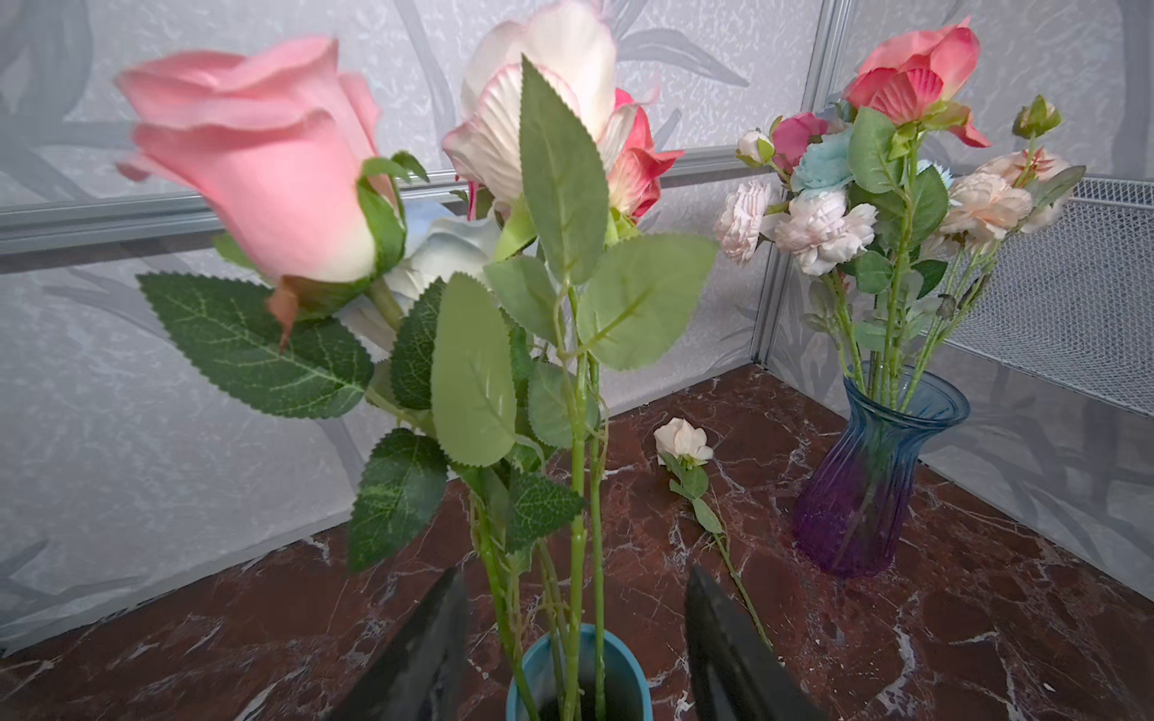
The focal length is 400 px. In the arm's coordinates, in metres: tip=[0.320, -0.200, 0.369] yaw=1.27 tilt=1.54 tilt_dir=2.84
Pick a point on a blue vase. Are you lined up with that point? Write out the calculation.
Blue vase: at (627, 687)
Where the gripper would land if lowered vertically: below the picture
Offset right in the picture: about 0.027 m
Offset up in the picture: about 0.054 m
Picture right, in the arm's axes = (cos(yaw), sin(yaw)) = (cos(1.27), sin(1.27)) = (0.296, 0.955)
Picture up, in the arm's axes = (-sin(yaw), cos(yaw)) = (-0.955, 0.296)
Move = offset right * picture right + offset up * picture up = 0.027 * (0.296, 0.955) + 0.054 * (-0.955, 0.296) = (-0.044, 0.042) m
Goal = tip + move = (0.320, -0.200) + (-0.044, 0.042) = (0.276, -0.158) m
Distance to move = sqrt((-0.044)^2 + 0.042^2) = 0.061 m
Lined up (within 0.02 m)? 0.061 >= 0.02, so no
